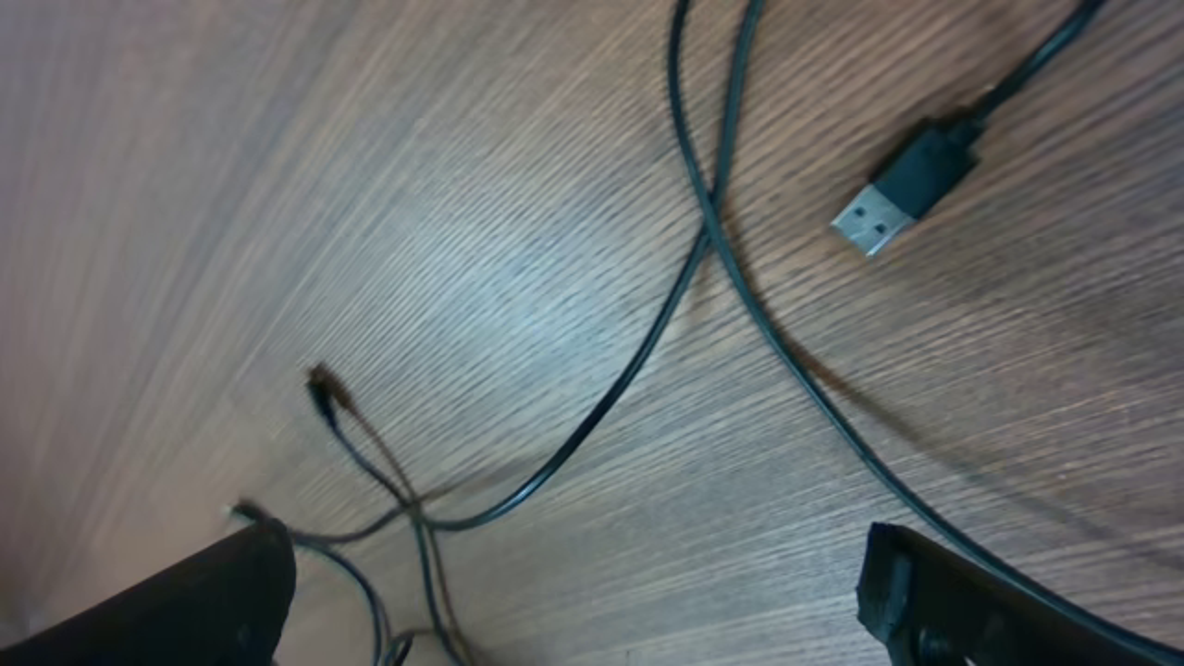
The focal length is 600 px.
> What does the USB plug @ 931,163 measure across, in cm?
~1.4 cm.
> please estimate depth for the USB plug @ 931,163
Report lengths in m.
~0.128 m.
